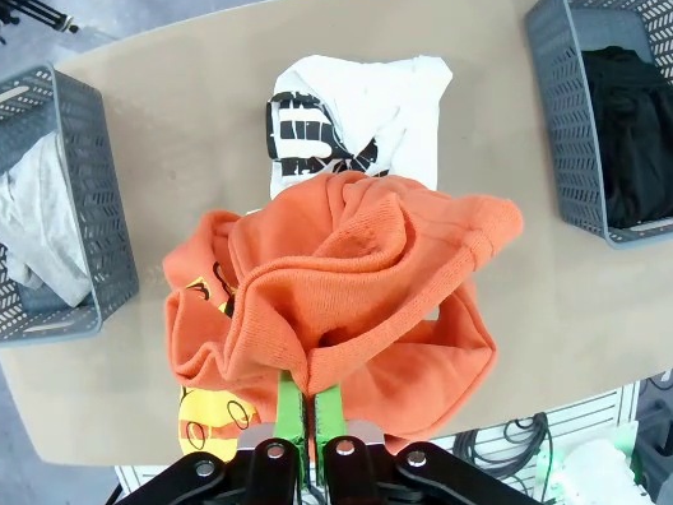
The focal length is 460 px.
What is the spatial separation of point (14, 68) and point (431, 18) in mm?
1581

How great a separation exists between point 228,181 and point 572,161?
1.331 ft

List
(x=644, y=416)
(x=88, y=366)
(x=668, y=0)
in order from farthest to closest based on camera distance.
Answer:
(x=644, y=416) → (x=88, y=366) → (x=668, y=0)

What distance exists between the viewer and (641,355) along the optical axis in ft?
1.914

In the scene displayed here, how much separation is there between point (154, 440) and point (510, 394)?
1.679 ft

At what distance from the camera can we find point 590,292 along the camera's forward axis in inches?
22.20

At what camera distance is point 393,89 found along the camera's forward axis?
46.7 centimetres

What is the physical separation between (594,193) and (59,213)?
0.589 m

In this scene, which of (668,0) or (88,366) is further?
(88,366)

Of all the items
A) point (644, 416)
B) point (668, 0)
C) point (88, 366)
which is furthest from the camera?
point (644, 416)

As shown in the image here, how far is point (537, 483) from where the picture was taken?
777 millimetres

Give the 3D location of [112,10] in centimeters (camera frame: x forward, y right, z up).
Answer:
(128.5, -74.8, 82.6)

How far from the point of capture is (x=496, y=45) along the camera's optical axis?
0.507 meters

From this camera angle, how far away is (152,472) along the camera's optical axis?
2.524 feet

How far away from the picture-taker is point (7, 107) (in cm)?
46.8

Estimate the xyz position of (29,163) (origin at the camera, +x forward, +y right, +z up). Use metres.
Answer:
(0.451, -0.358, 0.105)

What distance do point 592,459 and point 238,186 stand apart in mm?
782

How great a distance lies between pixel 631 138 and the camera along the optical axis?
0.459m

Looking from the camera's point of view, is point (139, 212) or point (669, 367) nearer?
point (139, 212)

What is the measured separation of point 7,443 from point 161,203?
189.9 cm

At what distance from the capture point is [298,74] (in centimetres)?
46.1

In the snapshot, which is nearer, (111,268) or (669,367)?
(111,268)

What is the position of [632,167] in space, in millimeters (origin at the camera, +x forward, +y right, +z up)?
(458, 350, 98)
